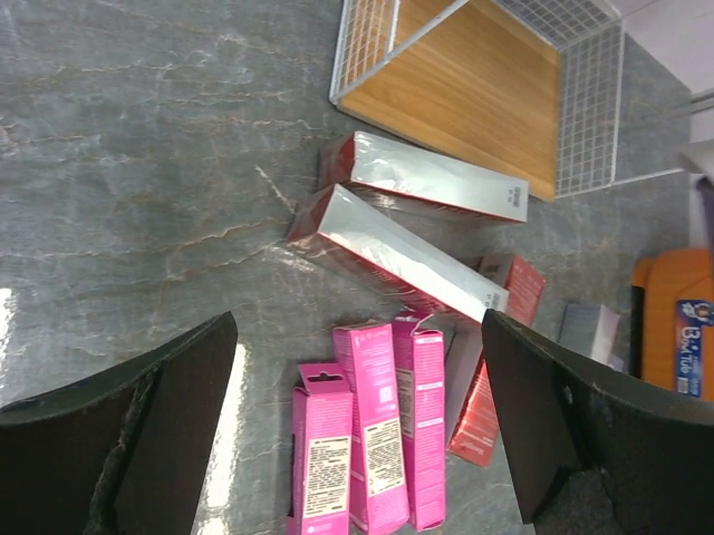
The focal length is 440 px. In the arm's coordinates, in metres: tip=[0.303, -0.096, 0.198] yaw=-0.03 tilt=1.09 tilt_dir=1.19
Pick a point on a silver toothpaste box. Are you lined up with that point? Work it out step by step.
Silver toothpaste box: pixel (397, 175)
Spot straight below the gripper: (216, 320)
Error right in the image ≈ 0.113 m
Error up in the image ≈ 0.105 m
Image right, in the arm's axes = (cos(yaw), sin(yaw)) = (cos(-0.03), sin(-0.03)) = (1.000, -0.030)
Image up, in the arm's axes = (-sin(yaw), cos(yaw)) = (0.030, 1.000)
Move = error right · image right + error up · image up = 0.113 · (1.000, -0.030) + 0.105 · (0.030, 1.000) = (0.116, 0.102) m
Target = tip + move = (0.303, -0.096) + (0.116, 0.102) = (0.419, 0.006) m
Length of the move = √(0.116² + 0.102²) = 0.154 m
Lined up (within 0.02 m)? 0.154 ≥ 0.02, so no
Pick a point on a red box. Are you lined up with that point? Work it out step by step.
Red box: pixel (474, 435)
Spot straight below the gripper: (216, 320)
Error right in the image ≈ 0.214 m
Error up in the image ≈ -0.103 m
Image right, in the arm's axes = (cos(yaw), sin(yaw)) = (cos(-0.03), sin(-0.03)) = (1.000, -0.030)
Image up, in the arm's axes = (-sin(yaw), cos(yaw)) = (0.030, 1.000)
Move = error right · image right + error up · image up = 0.214 · (1.000, -0.030) + (-0.103) · (0.030, 1.000) = (0.211, -0.109) m
Target = tip + move = (0.303, -0.096) + (0.211, -0.109) = (0.514, -0.205) m
Length of the move = √(0.211² + (-0.109)²) = 0.237 m
Lined up (within 0.02 m)? 0.237 ≥ 0.02, so no
